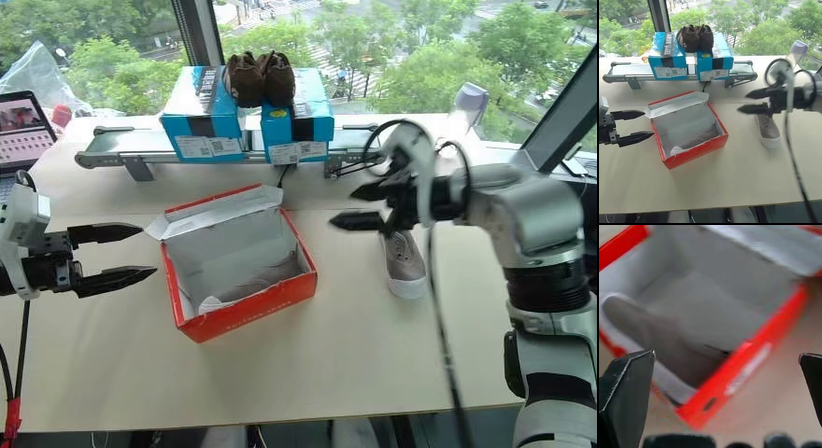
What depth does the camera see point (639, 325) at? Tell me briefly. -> Measured from the camera, point (639, 325) is 8.3 inches away.
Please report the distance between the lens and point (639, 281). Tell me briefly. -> The camera is separated from point (639, 281) by 11.6 inches.
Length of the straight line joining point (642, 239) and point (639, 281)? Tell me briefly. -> The direct distance between point (642, 239) and point (639, 281) works out to 1.9 inches.
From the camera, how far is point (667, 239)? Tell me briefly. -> Point (667, 239) has a depth from the camera of 11.4 inches.
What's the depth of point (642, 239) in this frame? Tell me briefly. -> From the viewpoint of this photo, point (642, 239) is 10.8 inches away.
